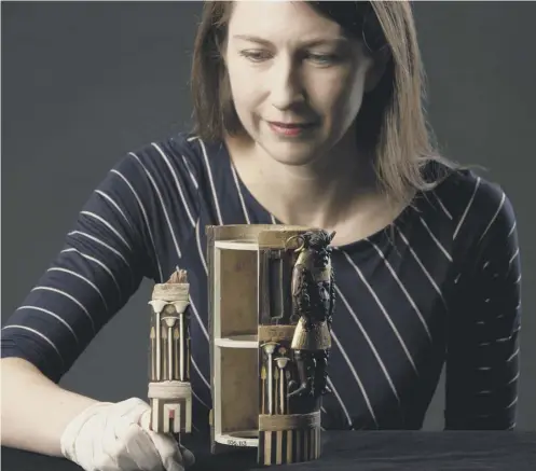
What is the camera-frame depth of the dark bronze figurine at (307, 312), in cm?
158.3
